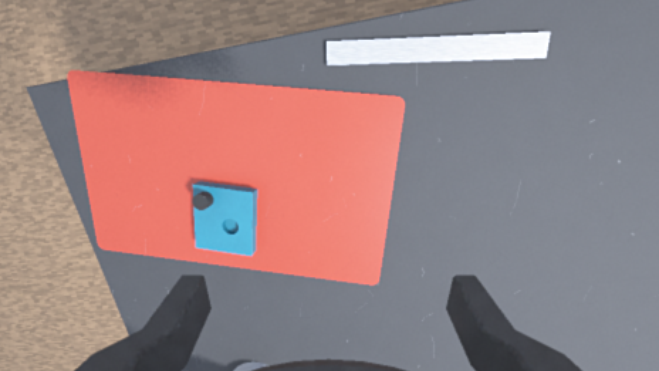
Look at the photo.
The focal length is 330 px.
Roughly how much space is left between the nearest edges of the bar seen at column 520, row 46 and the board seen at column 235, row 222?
160 mm
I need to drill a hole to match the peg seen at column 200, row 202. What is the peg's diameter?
19 mm
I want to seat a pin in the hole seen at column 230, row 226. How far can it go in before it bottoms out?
9 mm
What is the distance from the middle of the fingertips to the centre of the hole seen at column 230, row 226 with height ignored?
172 mm
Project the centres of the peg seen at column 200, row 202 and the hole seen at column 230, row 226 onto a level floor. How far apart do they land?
43 mm
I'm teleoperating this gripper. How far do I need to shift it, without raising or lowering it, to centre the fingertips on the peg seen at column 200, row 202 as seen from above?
185 mm
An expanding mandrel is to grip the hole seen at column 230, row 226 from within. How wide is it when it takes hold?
21 mm
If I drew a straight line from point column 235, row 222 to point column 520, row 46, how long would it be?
356 mm
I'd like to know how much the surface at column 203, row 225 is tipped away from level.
0°
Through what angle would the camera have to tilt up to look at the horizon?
74°
